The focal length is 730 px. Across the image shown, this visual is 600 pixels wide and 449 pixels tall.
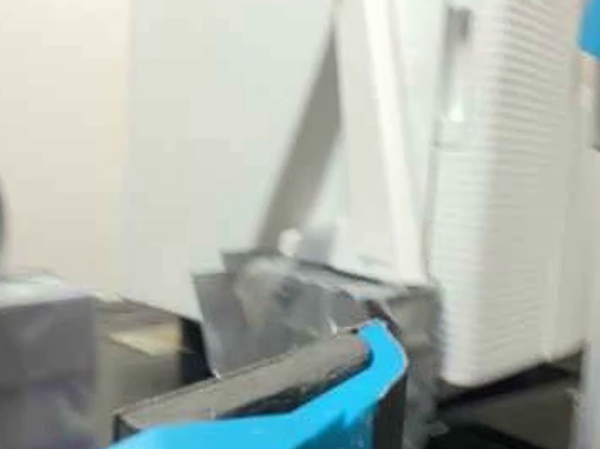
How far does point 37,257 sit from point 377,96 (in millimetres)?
822

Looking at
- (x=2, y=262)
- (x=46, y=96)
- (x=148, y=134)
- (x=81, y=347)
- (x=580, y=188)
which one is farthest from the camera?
(x=46, y=96)

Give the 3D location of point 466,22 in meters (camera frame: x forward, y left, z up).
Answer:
(0.485, -0.109, 0.132)

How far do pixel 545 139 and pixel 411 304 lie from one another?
0.173 meters

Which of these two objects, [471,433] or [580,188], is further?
[471,433]

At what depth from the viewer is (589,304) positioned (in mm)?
637

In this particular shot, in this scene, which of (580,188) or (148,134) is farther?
(148,134)

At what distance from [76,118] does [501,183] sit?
0.838 meters

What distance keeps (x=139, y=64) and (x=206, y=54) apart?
3.75 inches

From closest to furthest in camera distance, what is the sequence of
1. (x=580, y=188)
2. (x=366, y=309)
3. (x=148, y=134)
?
(x=366, y=309), (x=580, y=188), (x=148, y=134)

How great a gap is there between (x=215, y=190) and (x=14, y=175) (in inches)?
23.84

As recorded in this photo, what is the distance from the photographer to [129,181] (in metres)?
0.715

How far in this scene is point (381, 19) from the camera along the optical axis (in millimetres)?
482

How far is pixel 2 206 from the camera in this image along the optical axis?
29.0 cm

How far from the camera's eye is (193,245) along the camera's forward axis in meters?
0.648

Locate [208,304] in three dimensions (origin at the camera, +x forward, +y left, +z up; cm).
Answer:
(55.8, 7.0, -6.1)

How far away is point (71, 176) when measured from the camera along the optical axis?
3.804ft

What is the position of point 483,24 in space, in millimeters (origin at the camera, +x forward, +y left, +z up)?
(480, -118, 129)

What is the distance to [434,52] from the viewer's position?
494 mm

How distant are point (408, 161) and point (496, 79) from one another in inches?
3.11

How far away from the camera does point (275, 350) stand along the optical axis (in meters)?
0.478

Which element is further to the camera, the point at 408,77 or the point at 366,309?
the point at 408,77

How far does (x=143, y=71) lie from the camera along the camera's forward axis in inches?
27.38
